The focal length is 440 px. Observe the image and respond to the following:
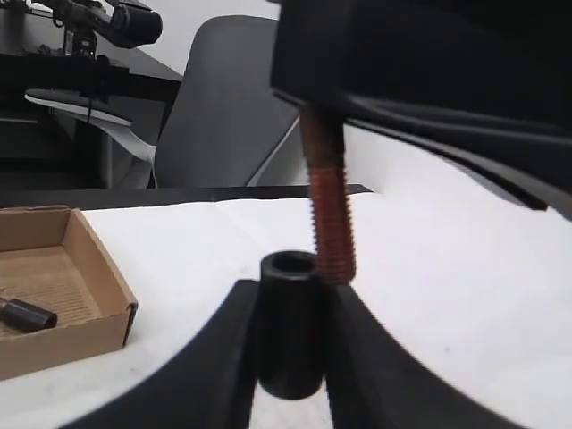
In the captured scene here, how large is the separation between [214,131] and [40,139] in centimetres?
161.4

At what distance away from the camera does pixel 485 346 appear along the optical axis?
483mm

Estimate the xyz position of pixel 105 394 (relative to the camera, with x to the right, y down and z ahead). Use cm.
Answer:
(-12.1, 13.4, 29.9)

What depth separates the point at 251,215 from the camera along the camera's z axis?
24.48 inches

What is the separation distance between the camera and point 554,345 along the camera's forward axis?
52.4 centimetres

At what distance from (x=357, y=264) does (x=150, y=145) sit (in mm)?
898

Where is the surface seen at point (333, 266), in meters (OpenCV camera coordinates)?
(0.011, 0.016, 0.099)

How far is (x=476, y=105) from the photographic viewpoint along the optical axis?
0.259 ft

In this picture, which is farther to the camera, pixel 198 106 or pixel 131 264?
pixel 198 106

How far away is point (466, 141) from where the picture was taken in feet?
0.255

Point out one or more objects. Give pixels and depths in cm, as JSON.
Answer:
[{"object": "black sleeve", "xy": [291, 340], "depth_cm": 10.4}]

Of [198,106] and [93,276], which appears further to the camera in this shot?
[198,106]

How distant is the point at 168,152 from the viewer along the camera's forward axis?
1191mm

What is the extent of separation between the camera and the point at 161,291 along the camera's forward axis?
41.3 cm

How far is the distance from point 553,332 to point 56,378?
553 millimetres

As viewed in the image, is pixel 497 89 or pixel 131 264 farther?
pixel 131 264

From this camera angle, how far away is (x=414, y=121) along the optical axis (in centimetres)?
7.9

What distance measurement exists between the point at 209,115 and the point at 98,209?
60.5 cm
